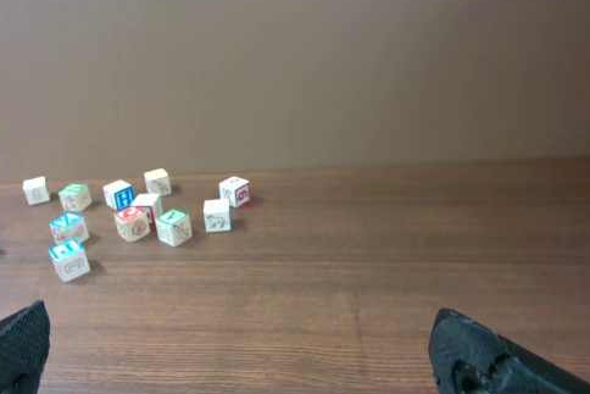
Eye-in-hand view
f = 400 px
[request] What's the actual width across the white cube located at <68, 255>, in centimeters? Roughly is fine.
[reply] 3 cm
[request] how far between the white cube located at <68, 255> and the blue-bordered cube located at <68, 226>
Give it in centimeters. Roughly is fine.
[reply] 6 cm
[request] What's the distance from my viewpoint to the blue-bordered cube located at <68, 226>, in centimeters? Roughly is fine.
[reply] 46 cm
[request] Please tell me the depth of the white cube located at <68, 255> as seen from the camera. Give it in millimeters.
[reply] 410 mm
